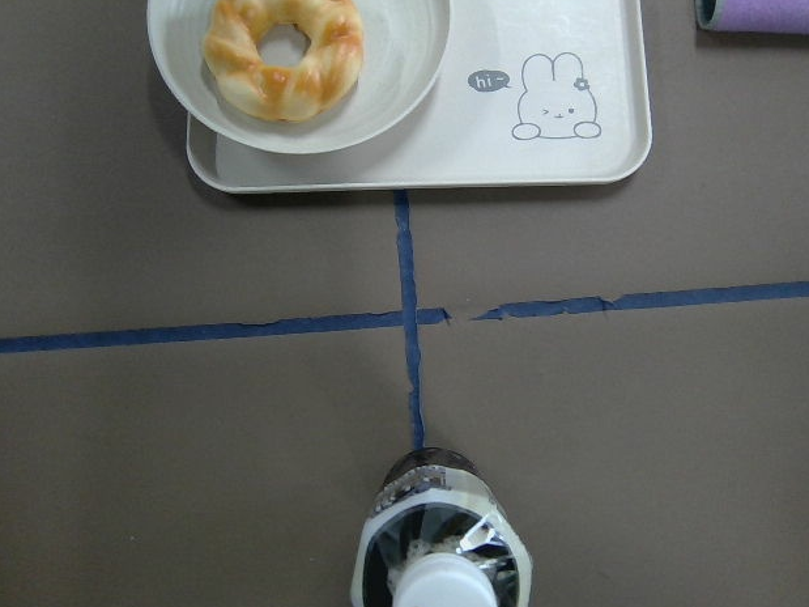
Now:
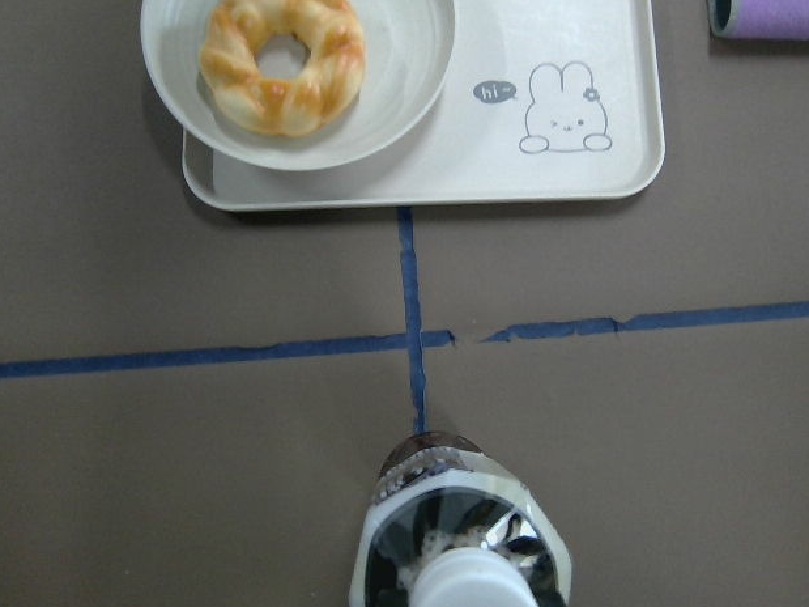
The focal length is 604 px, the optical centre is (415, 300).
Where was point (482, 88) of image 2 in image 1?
[476, 77]
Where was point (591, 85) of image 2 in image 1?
[581, 75]
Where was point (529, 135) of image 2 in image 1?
[522, 122]
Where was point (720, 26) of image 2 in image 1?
[706, 20]
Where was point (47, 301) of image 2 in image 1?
[54, 279]
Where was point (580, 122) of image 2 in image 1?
[571, 110]
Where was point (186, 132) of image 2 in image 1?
[190, 117]
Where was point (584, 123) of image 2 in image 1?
[575, 111]
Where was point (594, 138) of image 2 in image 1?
[583, 125]
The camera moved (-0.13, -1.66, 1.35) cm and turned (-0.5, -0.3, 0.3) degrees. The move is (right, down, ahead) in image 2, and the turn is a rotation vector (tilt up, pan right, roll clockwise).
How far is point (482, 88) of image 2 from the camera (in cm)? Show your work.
Same point in image 1: (476, 77)
Lens distortion: small
Corrected for the turn = (476, 77) rotated by (0.5, 0.3, -0.3) degrees = (478, 71)
Shift in y = 71 − 88 = -17 px
Pixels from centre = 71 − 300 = -229 px
Depth = (focal length × move down − pixels from centre × move ahead) ÷ shift = (604 × (-1.66) − (-229) × 1.35) ÷ (-17) = (-1002.64 − (-309.15)) ÷ (-17) = -693.49 ÷ (-17) = 40.8 cm
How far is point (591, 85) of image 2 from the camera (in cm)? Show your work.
Same point in image 1: (581, 75)
Lens distortion: small
Corrected for the turn = (581, 75) rotated by (0.5, 0.3, -0.3) degrees = (584, 68)
Shift in y = 68 − 85 = -17 px
Pixels from centre = 68 − 300 = -232 px
Depth = (focal length × move down − pixels from centre × move ahead) ÷ shift = (604 × (-1.66) − (-232) × 1.35) ÷ (-17) = (-1002.64 − (-313.2)) ÷ (-17) = -689.44 ÷ (-17) = 40.6 cm
